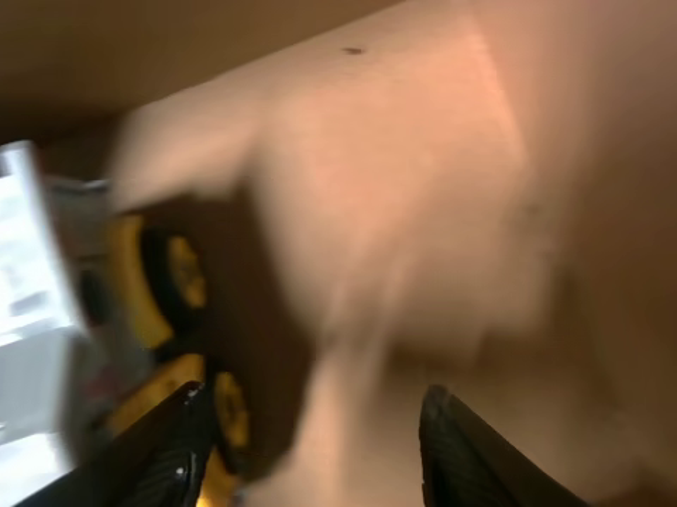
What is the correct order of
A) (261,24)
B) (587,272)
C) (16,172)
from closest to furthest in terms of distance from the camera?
(16,172) → (261,24) → (587,272)

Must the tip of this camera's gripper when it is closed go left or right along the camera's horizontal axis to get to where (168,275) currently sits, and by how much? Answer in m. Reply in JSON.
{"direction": "left", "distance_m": 0.041}

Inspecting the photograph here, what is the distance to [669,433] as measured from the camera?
0.142m

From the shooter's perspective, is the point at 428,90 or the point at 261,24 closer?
the point at 261,24

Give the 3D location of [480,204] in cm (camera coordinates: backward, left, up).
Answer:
(-15.4, -4.6, 1.6)

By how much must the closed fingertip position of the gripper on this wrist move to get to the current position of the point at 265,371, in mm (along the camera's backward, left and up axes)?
(-56, 18, -5)

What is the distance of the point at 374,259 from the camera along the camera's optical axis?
0.500 feet

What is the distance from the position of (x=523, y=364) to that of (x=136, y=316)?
123 mm

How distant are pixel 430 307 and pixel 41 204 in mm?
115

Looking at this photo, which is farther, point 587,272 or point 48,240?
point 587,272

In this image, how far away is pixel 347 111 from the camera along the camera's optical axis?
0.493 feet

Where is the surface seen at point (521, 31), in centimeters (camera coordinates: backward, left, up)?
(-13.3, -5.2, 6.3)

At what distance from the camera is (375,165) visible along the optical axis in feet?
0.496

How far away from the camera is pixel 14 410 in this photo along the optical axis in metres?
0.080

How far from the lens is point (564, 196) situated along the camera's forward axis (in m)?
0.143

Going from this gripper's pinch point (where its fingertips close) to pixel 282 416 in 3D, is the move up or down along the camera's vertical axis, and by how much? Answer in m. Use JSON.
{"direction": "down", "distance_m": 0.020}

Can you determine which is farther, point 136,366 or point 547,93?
point 547,93

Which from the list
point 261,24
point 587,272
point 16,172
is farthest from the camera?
point 587,272

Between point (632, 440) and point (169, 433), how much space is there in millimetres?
156

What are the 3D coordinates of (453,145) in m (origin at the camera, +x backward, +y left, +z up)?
(-0.153, -0.038, 0.035)

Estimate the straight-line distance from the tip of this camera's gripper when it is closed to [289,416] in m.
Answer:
0.062

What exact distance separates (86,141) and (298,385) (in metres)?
0.107

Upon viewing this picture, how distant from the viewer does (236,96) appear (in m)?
0.148

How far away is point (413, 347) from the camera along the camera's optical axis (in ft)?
0.505

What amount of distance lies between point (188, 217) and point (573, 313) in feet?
0.433

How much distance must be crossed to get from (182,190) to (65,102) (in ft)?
0.136

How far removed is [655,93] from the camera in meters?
0.097
